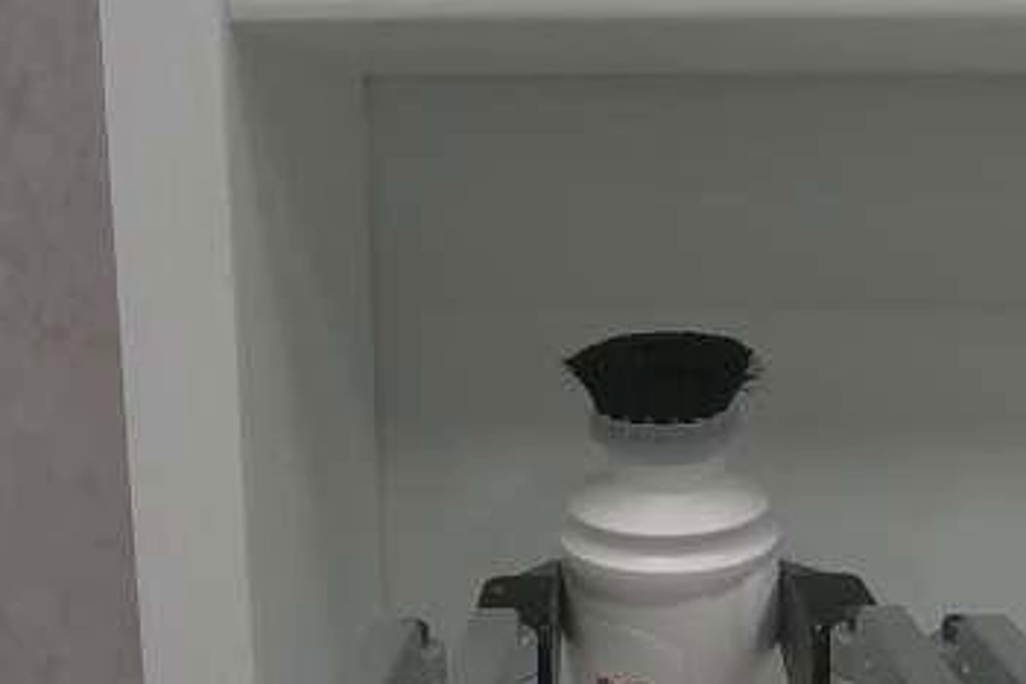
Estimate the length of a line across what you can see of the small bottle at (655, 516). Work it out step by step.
Physical span ≈ 3.7 cm
Edges: (568, 518), (769, 514)
Span in the image = √((769 - 568)² + (518 - 514)²) = 201 px
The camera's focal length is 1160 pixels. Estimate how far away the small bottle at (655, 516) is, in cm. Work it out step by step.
Depth = focal length × physical span / span in the image = 1160 × 3.7 / 201 = 21.4 cm
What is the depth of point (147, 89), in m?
0.158
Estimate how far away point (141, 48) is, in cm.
15.8
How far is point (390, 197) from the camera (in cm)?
25.7
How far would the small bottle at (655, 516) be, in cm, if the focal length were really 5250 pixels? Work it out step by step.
Depth = focal length × physical span / span in the image = 5250 × 3.7 / 201 = 96.6 cm
